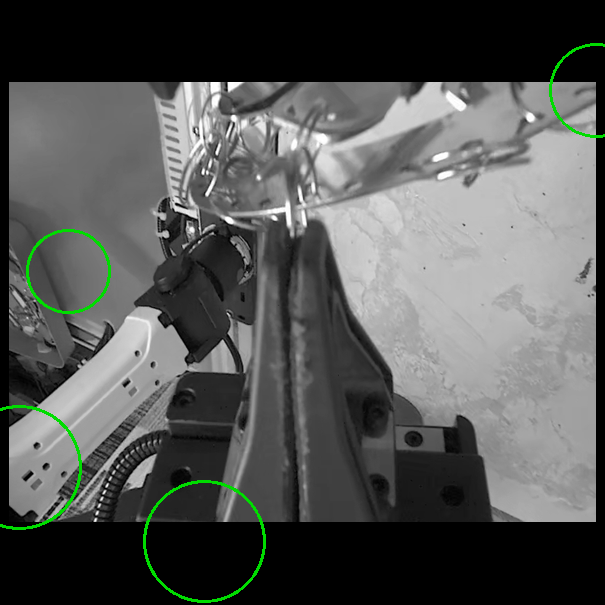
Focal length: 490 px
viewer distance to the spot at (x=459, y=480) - 146 millimeters
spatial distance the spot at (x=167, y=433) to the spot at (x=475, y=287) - 383 millimeters
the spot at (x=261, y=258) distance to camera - 88 millimeters
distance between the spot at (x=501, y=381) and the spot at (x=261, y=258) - 498 millimeters
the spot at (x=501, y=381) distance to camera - 526 millimeters
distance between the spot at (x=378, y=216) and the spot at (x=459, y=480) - 355 millimeters
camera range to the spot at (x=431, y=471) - 149 millimeters
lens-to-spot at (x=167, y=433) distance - 160 millimeters
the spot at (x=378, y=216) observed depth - 478 millimeters
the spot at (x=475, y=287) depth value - 476 millimeters
